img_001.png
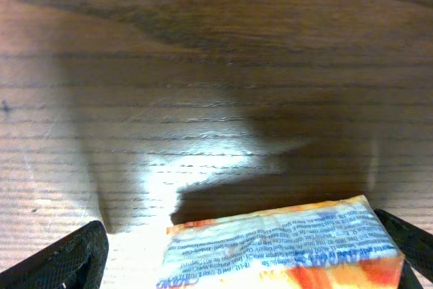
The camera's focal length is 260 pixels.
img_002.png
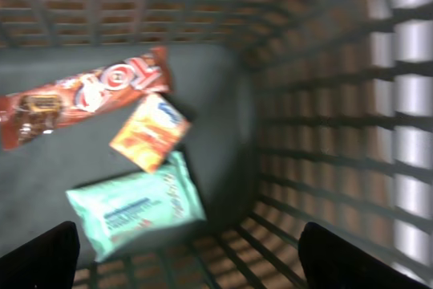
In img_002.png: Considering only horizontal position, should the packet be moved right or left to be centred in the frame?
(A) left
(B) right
B
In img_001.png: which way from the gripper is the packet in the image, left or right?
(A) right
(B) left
A
